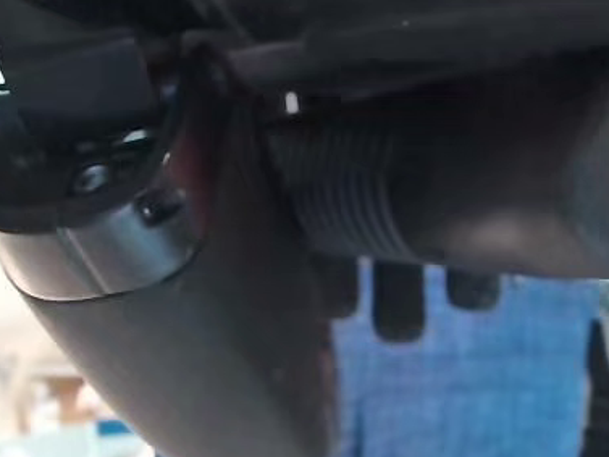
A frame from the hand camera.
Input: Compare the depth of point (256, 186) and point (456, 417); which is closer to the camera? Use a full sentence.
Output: Of point (456, 417) and point (256, 186), the one nearer the lens is point (256, 186).
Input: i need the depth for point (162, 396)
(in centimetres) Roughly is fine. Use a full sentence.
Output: In camera coordinates, point (162, 396) has a depth of 6 centimetres.
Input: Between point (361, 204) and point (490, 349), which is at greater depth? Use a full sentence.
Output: Of point (361, 204) and point (490, 349), the one farther from the camera is point (490, 349).
